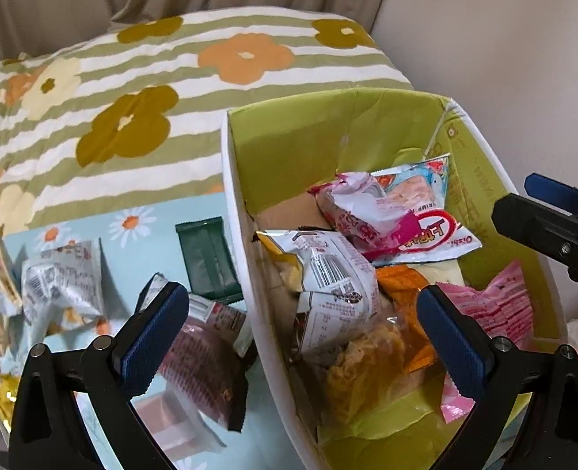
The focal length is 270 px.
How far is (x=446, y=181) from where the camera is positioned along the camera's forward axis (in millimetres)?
266

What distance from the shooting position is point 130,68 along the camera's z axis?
2.050 ft

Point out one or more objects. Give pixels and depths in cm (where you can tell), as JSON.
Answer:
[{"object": "mat", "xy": [145, 221], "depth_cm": 29.0}, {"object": "box", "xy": [237, 185]}]

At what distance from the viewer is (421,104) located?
0.24 metres

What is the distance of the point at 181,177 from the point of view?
0.52 m

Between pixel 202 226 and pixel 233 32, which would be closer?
pixel 202 226

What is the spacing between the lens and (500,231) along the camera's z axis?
94 millimetres

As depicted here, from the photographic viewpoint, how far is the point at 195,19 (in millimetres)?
716

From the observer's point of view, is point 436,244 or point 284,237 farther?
point 436,244

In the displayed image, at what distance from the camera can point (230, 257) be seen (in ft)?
0.90

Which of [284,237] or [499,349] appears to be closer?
[499,349]

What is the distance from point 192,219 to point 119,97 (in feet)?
1.91

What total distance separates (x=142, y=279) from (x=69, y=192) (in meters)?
0.39

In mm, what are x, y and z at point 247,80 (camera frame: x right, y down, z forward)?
(-118, -415, 645)

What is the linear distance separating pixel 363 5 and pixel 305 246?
4.260ft

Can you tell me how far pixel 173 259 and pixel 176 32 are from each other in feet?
2.89

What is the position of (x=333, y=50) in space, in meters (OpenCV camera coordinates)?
(0.142, -0.607, 0.739)

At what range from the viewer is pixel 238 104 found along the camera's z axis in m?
0.61
